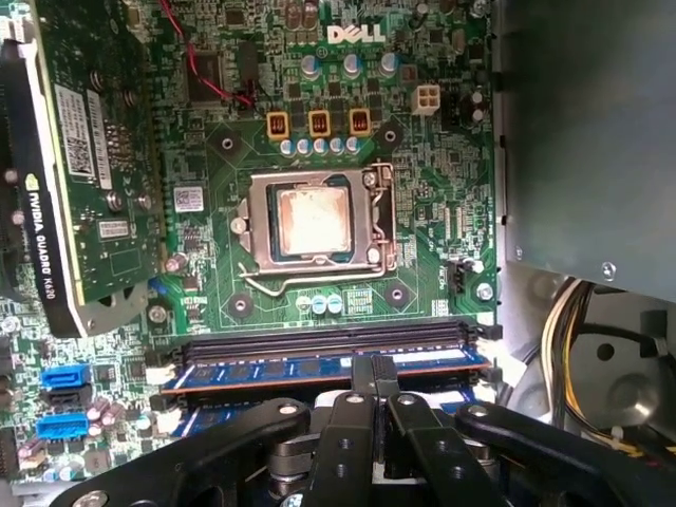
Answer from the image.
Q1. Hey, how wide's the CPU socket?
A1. 2.0 in or so.

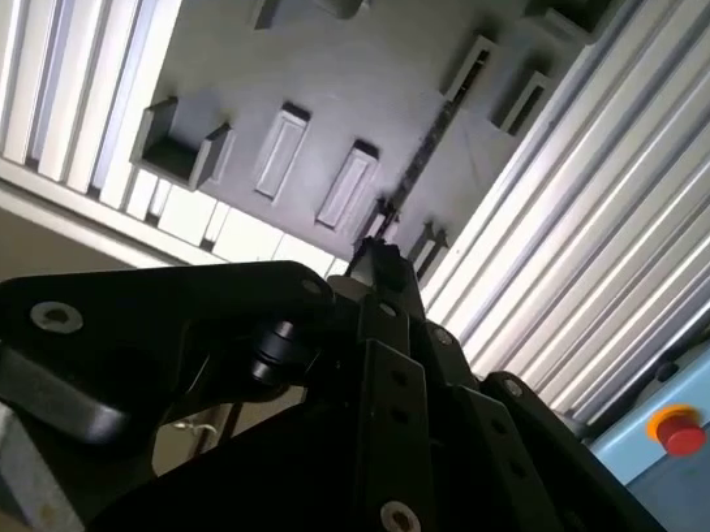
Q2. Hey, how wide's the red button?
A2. 1.1 in or so.

